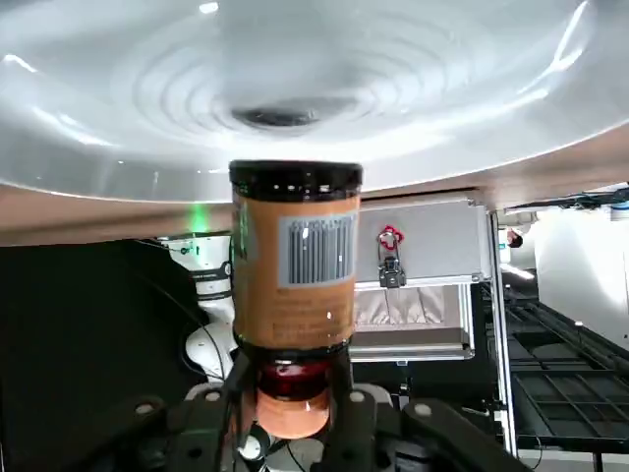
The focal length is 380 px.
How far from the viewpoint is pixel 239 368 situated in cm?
12.8

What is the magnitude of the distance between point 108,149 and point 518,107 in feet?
0.49

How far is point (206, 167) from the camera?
0.18 m

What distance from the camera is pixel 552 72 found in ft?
0.35

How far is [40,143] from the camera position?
11.5 cm

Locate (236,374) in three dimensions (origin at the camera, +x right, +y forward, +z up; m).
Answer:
(-0.026, 0.124, -0.043)

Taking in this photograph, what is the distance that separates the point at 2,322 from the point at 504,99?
3.325 feet

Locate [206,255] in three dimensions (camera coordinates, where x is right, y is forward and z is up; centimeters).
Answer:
(-33.7, 117.6, -4.2)

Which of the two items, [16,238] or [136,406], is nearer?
[136,406]

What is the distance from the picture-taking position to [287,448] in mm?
1197

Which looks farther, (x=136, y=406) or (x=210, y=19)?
(x=136, y=406)

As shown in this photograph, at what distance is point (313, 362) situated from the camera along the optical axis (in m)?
0.12

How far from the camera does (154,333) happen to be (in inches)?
44.80

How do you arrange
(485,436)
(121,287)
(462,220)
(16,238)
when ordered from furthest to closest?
(121,287) → (16,238) → (462,220) → (485,436)

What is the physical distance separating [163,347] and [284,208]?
1197 mm

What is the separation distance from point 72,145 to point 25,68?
0.162 ft

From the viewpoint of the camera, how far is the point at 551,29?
88mm

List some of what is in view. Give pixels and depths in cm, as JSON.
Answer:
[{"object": "orange label", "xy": [296, 255], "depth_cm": 11.0}]
